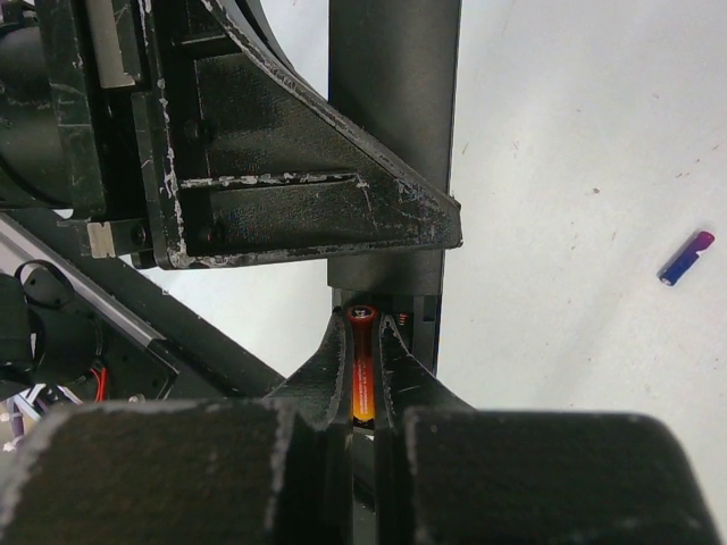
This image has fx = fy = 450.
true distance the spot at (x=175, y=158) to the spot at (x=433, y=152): 0.074 m
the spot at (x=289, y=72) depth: 0.127 m
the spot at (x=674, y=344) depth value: 0.299 m
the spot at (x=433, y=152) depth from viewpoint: 0.134 m
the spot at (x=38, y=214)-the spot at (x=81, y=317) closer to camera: The spot at (x=81, y=317)
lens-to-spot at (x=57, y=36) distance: 0.114 m
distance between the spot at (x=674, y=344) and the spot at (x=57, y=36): 0.360 m
